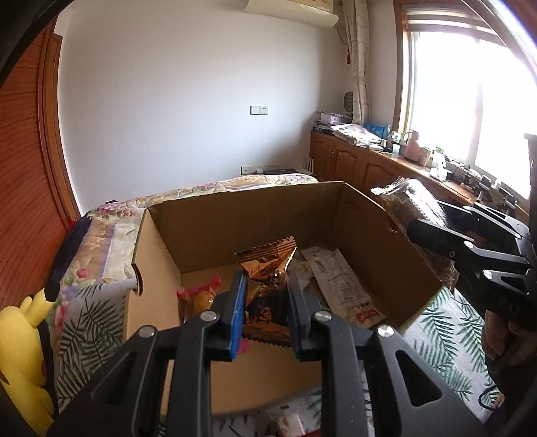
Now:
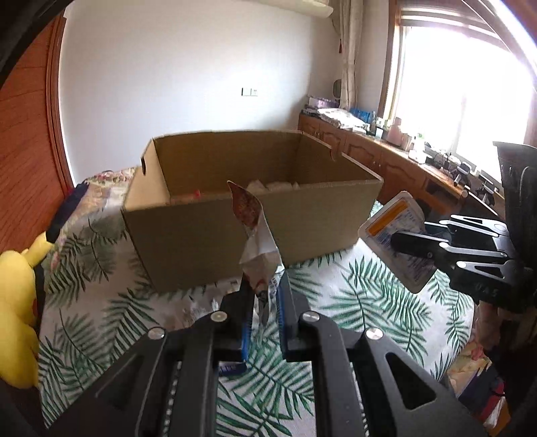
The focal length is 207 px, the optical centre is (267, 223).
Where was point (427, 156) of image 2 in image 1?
[447, 172]
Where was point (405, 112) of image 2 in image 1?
[420, 126]
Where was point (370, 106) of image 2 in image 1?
[384, 119]
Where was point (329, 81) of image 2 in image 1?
[339, 94]
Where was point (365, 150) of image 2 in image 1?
[384, 169]
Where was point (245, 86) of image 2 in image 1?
[254, 104]
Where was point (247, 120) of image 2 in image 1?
[257, 140]
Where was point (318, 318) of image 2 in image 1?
on the gripper
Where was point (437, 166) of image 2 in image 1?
[457, 182]
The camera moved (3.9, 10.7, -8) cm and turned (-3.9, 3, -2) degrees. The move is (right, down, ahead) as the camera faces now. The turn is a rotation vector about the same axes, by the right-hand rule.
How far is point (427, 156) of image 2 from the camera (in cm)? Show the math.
In image 1: (447, 172)
Lens distortion: too large to triangulate
Depth by eye ≈ 109.1 cm
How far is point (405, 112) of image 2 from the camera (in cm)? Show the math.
In image 1: (420, 126)
Lens distortion: too large to triangulate
Depth by eye ≈ 136.6 cm
